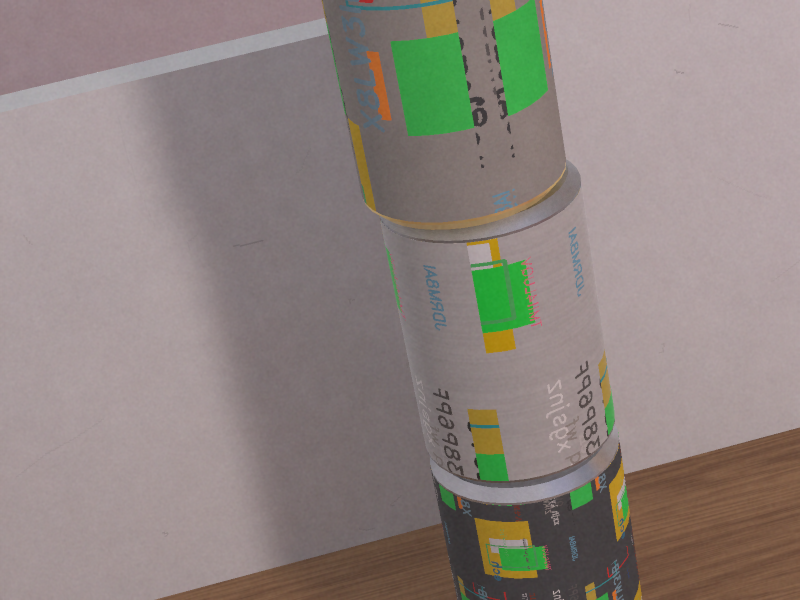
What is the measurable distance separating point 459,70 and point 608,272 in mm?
241

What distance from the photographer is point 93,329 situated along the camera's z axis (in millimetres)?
791

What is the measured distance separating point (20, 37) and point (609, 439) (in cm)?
208.2

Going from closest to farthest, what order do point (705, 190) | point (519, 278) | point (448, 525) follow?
point (519, 278) < point (448, 525) < point (705, 190)

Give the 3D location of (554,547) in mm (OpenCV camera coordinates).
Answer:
(58, 93, 700)

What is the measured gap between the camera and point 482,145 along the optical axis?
62.2cm

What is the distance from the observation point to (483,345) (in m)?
0.66

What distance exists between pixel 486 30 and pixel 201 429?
28.6 cm

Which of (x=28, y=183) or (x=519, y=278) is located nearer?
(x=519, y=278)

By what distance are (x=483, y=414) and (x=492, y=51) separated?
14.0 centimetres

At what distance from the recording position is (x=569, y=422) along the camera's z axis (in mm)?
681

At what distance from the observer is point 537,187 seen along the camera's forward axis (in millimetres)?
639

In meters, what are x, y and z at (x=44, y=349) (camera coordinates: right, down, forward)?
(-0.151, 0.021, 0.791)

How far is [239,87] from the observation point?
0.76 m

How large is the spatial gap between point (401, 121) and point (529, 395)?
0.381ft

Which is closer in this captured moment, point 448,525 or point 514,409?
point 514,409

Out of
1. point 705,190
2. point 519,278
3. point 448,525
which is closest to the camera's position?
point 519,278

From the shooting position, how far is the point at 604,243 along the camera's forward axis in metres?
0.82

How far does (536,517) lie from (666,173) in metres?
0.19

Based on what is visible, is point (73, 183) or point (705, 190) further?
point (705, 190)

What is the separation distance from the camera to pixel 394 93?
61.5 centimetres

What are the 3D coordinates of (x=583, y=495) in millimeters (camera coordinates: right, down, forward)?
(69, 73, 695)

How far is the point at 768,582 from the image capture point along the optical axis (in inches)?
31.14
